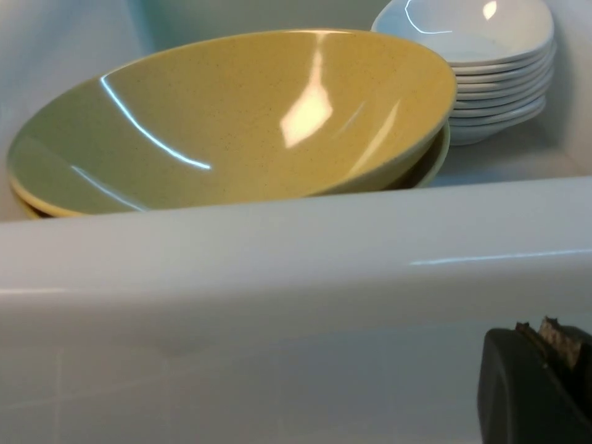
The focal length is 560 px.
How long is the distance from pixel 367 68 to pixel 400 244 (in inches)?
9.52

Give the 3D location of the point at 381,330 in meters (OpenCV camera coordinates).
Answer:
(0.021, 0.027, 0.137)

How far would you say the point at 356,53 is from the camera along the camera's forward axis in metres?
0.354

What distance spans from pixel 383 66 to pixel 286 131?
0.074m

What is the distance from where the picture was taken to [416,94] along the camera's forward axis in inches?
12.12

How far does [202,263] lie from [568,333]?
0.255ft

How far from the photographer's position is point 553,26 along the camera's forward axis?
399 millimetres

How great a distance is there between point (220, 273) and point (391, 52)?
251 mm

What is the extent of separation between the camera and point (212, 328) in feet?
0.439

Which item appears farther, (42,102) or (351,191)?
(42,102)

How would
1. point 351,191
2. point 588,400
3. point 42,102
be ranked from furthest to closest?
point 42,102 > point 351,191 > point 588,400

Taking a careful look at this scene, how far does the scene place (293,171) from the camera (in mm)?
350

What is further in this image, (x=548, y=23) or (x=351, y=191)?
(x=548, y=23)

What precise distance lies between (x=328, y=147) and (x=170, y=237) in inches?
8.90

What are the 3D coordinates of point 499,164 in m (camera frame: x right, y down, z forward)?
(0.153, -0.044, 0.416)

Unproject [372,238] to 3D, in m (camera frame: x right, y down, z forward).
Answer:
(0.018, 0.004, 0.129)

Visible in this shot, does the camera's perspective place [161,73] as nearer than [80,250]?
No

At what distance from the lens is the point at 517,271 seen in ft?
0.408

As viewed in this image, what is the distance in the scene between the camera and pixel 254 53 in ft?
1.222

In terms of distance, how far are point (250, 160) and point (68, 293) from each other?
24.0cm

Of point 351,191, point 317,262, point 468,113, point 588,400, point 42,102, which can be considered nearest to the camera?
point 588,400

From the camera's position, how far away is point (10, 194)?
0.266 m

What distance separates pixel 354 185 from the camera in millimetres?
215
